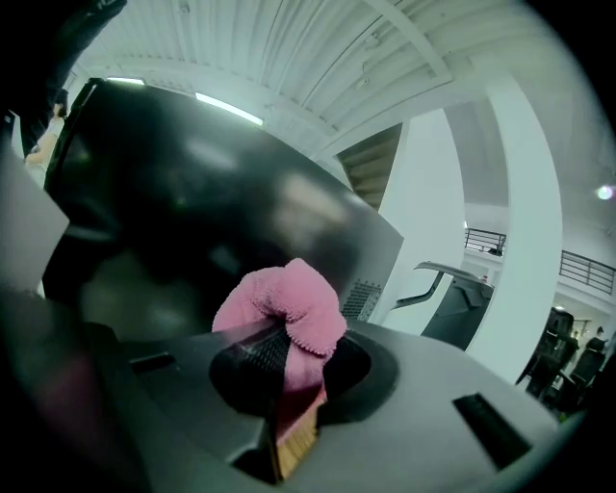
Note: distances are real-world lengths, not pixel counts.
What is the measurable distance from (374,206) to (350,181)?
658mm

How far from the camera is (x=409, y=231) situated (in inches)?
47.48

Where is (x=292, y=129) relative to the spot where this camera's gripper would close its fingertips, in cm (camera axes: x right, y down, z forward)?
(-22.9, -211.4, 214.6)

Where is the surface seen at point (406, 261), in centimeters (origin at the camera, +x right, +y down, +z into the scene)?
(99.9, 18.3, 126.1)

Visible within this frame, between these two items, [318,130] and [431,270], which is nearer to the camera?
[431,270]

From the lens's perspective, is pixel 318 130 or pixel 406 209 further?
pixel 318 130

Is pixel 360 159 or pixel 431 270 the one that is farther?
pixel 360 159

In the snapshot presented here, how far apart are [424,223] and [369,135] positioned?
1.27 metres

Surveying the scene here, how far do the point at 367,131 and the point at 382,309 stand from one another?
78.84 inches

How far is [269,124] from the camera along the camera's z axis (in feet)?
7.43

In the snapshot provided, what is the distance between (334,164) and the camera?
2.53m

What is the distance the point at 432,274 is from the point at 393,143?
65.75 inches

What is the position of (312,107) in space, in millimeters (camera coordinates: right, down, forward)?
(103, -1948, 1645)

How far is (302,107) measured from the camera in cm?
169.4

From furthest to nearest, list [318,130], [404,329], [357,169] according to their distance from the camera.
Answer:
[357,169] → [318,130] → [404,329]

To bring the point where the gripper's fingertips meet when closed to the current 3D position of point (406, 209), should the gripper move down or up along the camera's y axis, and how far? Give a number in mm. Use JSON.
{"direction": "up", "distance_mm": 352}

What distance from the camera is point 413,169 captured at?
110.1 cm

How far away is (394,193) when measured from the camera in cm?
104.2

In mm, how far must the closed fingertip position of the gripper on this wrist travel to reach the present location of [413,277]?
1239

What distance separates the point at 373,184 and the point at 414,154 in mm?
1161

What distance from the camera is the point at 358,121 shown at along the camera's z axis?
1416 mm

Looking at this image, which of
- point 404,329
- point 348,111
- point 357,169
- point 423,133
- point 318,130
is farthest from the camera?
point 357,169

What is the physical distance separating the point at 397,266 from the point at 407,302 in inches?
15.27

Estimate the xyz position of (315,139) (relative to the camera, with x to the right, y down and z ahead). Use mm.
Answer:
(182, -1876, 2308)

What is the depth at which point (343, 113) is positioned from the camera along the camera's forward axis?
1.57 metres

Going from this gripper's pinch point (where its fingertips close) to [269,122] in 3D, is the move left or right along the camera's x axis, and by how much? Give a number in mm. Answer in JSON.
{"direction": "left", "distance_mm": 644}

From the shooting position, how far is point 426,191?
1.25 m
